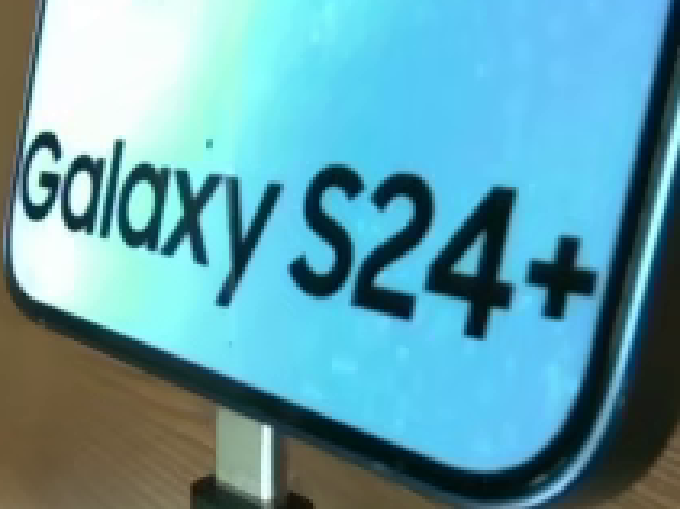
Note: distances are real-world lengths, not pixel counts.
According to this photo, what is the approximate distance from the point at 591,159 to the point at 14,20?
85.3 centimetres

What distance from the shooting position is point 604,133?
58mm

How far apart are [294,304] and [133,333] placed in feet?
0.07

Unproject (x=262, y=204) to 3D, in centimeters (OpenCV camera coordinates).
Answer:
(-0.6, -0.4, 7.8)

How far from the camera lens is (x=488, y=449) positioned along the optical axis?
61mm

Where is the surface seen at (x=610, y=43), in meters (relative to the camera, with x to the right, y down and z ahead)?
(0.014, -0.011, 0.059)

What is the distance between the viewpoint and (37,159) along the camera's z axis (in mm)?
104

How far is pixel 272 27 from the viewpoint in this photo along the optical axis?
0.08m

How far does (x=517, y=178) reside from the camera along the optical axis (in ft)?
0.20

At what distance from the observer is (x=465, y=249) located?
64 mm

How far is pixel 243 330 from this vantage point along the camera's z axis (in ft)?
0.26

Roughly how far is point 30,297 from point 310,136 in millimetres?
41

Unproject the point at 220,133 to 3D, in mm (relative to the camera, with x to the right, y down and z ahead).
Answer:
(-9, -9, 83)

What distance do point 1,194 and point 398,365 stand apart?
2.763ft

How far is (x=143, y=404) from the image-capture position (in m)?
0.61

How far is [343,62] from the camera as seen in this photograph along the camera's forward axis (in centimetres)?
7.4
